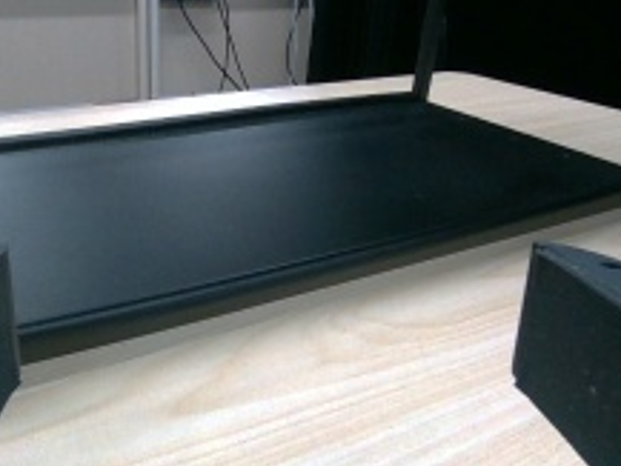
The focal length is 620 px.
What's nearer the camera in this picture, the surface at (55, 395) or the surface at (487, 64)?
The surface at (55, 395)
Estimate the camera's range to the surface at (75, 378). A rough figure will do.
About 178 millimetres
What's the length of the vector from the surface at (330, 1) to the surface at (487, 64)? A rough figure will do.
About 371 millimetres
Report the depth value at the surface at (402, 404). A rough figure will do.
About 188 millimetres
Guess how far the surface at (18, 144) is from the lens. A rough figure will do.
About 311 millimetres
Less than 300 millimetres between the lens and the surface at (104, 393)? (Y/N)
Y
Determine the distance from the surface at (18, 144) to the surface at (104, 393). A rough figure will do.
About 191 millimetres
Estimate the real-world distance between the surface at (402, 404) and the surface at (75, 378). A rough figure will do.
About 97 millimetres
